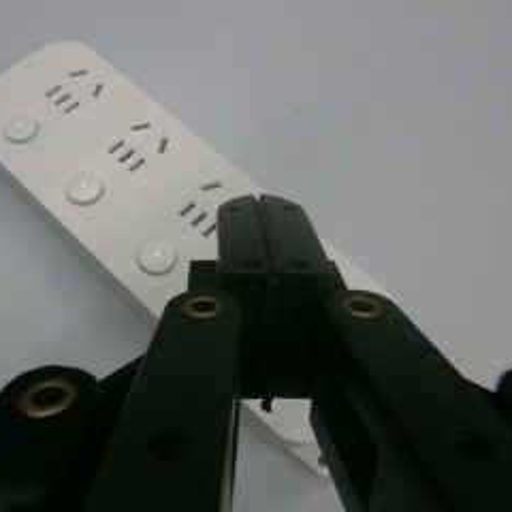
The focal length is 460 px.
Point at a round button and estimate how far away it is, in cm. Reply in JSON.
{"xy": [156, 254], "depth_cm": 17.7}
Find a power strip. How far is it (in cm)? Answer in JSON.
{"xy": [122, 178], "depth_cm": 19.2}
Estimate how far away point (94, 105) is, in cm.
20.6
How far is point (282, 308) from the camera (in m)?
0.087
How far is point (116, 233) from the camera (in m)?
0.182
